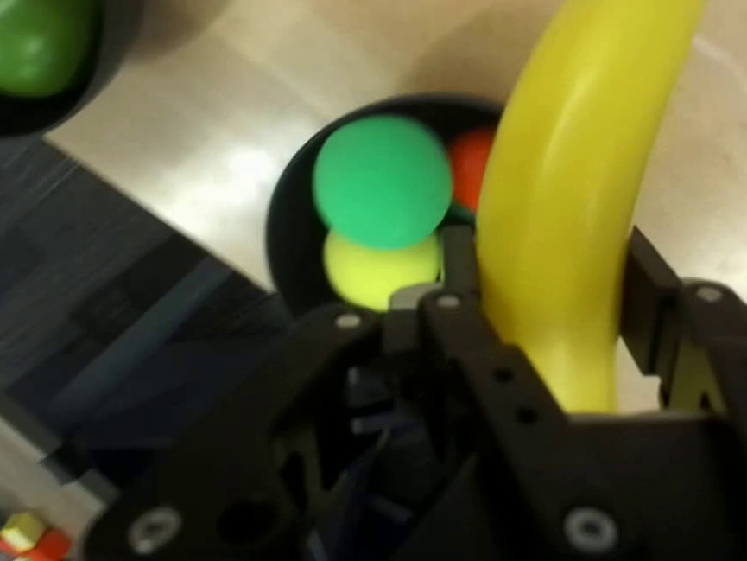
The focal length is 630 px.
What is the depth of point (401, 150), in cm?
25.8
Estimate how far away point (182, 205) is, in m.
0.378
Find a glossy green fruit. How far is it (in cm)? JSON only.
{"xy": [20, 25], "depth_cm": 27.8}
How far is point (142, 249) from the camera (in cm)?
154.1
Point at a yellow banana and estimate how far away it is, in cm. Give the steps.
Location: (578, 173)
Opposite edges: (496, 133), (643, 172)
Span in pixels = √((643 - 496)² + (172 - 133)²) = 152 px
Real span ≈ 3.5 cm
Depth = focal length × real span / span in pixels = 630 × 3.5 / 152 = 14.5 cm
